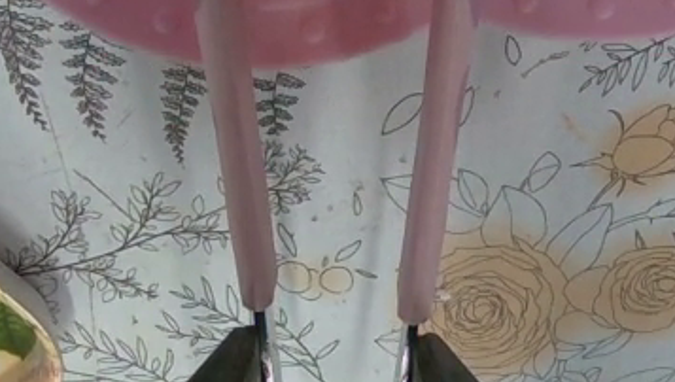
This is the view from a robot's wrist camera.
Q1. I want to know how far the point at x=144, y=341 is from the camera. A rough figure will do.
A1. 0.21 m.

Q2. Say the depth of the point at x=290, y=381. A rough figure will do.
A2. 0.22 m.

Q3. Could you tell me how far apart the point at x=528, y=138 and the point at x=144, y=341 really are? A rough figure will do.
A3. 0.11 m.

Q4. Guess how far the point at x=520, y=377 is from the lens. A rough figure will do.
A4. 0.21 m.

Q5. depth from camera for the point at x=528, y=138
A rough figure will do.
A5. 0.18 m.

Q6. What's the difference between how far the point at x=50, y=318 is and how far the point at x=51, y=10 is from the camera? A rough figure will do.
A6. 0.03 m.

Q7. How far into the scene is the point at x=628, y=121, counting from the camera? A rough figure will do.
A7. 0.18 m.

